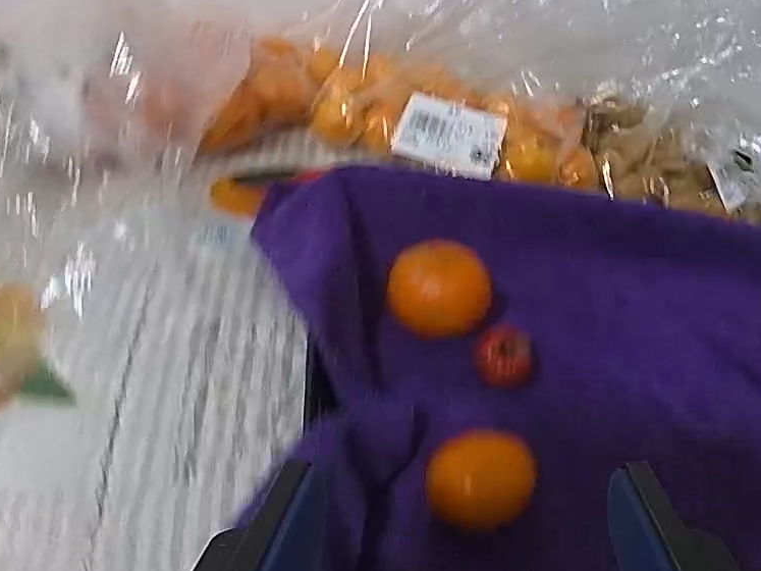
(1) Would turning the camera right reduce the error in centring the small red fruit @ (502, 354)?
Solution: Yes
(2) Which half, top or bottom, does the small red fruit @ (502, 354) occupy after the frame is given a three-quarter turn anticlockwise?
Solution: Bottom
